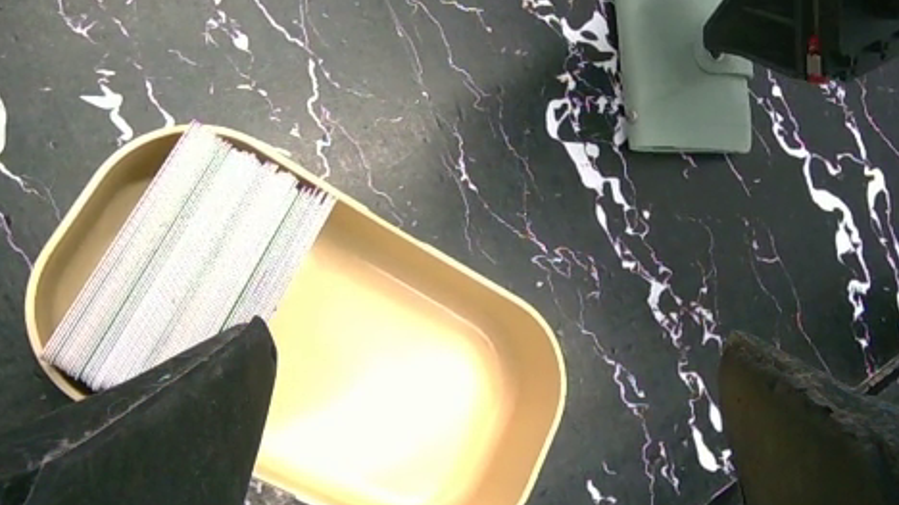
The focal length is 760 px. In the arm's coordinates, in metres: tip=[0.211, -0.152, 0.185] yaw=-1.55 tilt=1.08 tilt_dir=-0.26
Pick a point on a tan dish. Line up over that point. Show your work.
Tan dish: pixel (419, 400)
Spot straight below the gripper: (306, 350)
Error right in the picture ≈ 0.048 m
Error up in the picture ≈ -0.020 m
Picture right, in the arm's axes = (cos(yaw), sin(yaw)) = (cos(-1.55), sin(-1.55)) = (0.021, -1.000)
Picture up, in the arm's axes = (-sin(yaw), cos(yaw)) = (1.000, 0.021)
Move = error right · picture right + error up · picture up = 0.048 · (0.021, -1.000) + (-0.020) · (1.000, 0.021) = (-0.019, -0.048) m
New position = tip + move = (0.211, -0.152) + (-0.019, -0.048) = (0.192, -0.200) m
Distance to move = √((-0.019)² + (-0.048)²) = 0.052 m
Lined up to begin with (within 0.02 m)? 0.052 ≥ 0.02, so no
